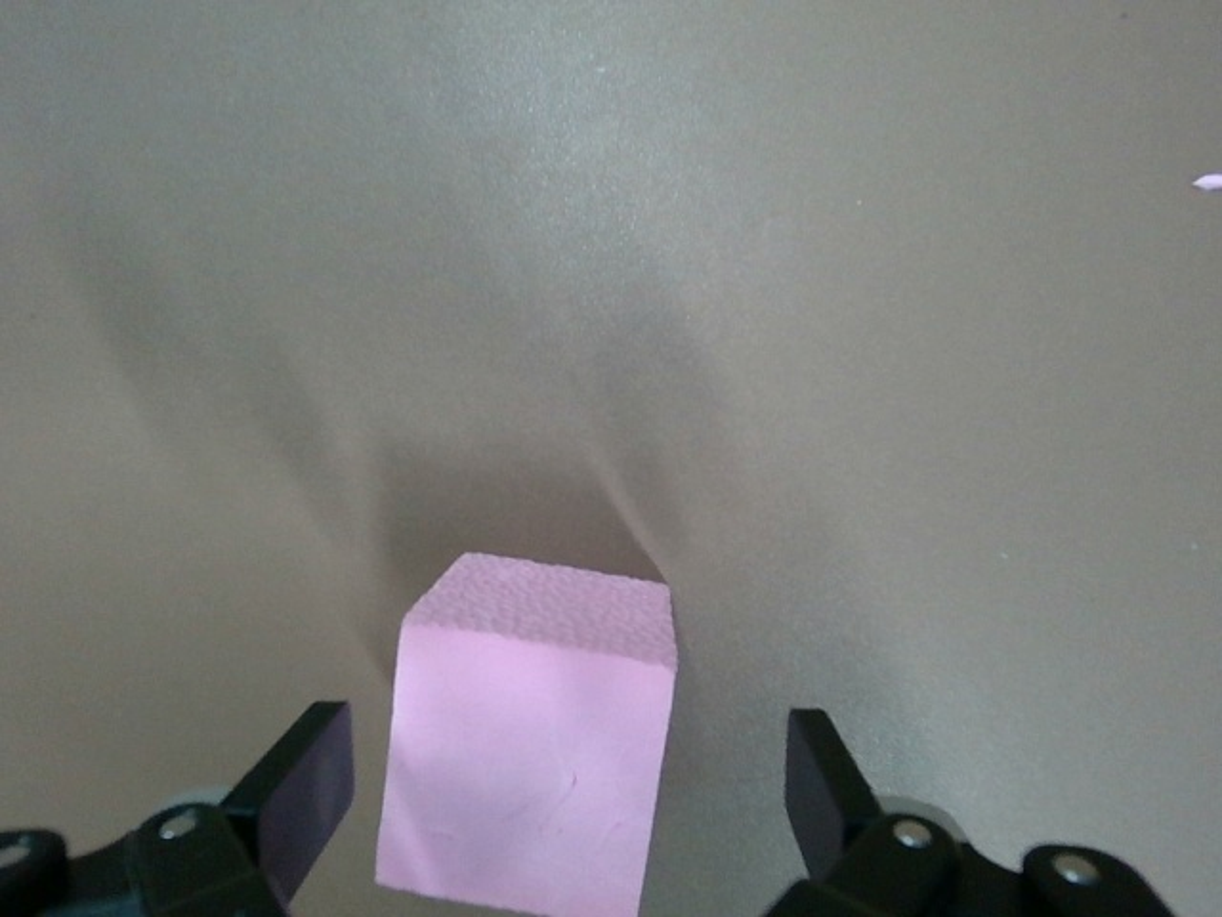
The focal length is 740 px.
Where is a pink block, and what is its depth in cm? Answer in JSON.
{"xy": [537, 669], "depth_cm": 15.7}
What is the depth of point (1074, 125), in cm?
19.7
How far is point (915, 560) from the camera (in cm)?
21.2
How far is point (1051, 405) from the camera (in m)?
0.206
